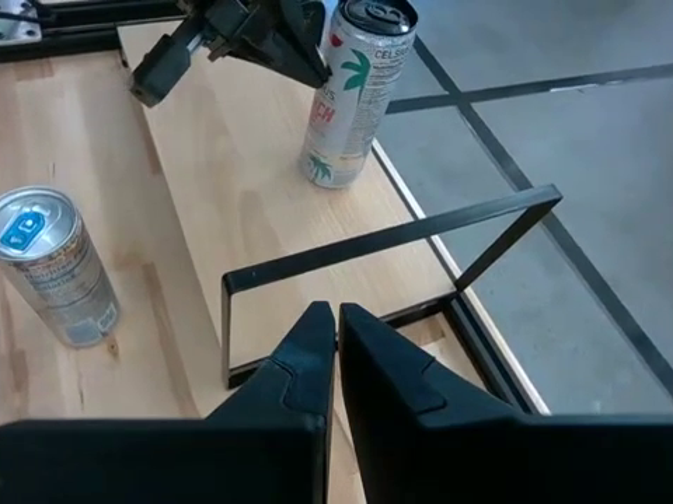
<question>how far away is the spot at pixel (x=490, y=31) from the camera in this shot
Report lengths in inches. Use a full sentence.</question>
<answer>From where the picture was taken, the spot at pixel (x=490, y=31) is about 91.6 inches away.</answer>
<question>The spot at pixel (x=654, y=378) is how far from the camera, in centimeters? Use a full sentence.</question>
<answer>The z-distance from the camera to the spot at pixel (x=654, y=378) is 143.8 centimeters.</answer>
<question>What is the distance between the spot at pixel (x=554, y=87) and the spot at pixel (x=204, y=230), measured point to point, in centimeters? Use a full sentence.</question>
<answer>The Euclidean distance from the spot at pixel (x=554, y=87) to the spot at pixel (x=204, y=230) measures 224.1 centimeters.</answer>
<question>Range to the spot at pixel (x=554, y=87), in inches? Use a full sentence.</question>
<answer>Looking through the camera, the spot at pixel (x=554, y=87) is about 85.3 inches away.</answer>
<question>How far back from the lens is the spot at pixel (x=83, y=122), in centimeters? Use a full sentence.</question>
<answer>The spot at pixel (x=83, y=122) appears at a camera distance of 45.4 centimeters.</answer>
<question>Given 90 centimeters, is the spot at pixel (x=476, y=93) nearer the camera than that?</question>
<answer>nope</answer>
